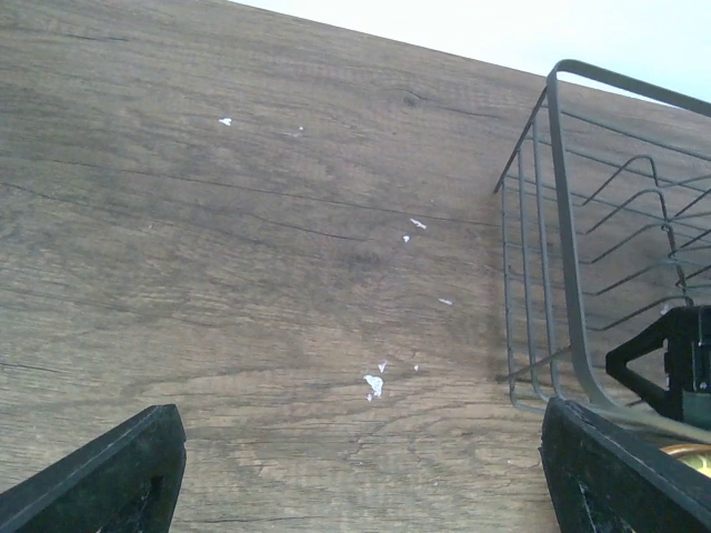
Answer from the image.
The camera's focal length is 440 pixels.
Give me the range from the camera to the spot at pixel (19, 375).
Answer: 24.9 centimeters.
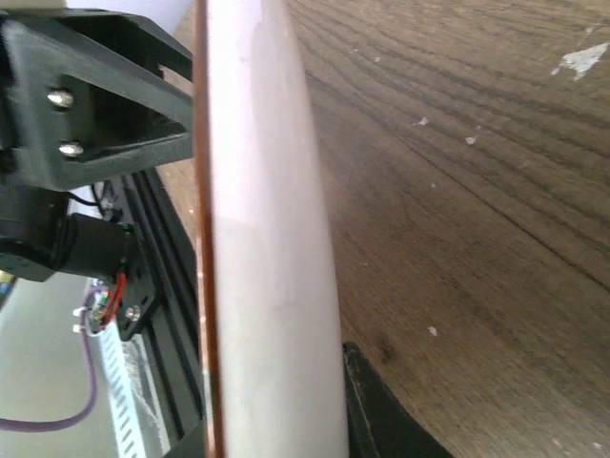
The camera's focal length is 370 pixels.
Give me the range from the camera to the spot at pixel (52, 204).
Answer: 33.4 centimeters.
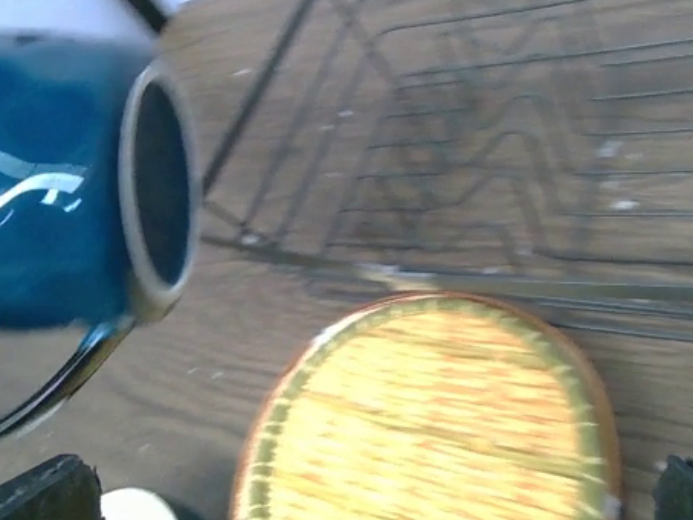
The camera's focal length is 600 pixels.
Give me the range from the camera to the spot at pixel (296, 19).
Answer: 63.5 centimeters.
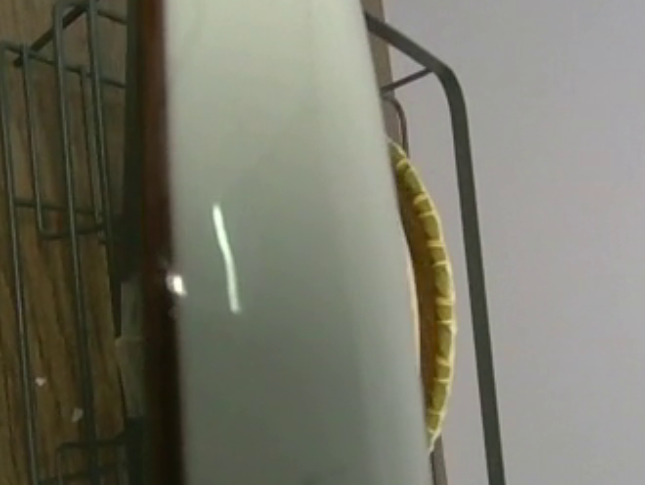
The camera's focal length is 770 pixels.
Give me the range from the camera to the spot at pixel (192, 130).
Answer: 5.9 centimeters.
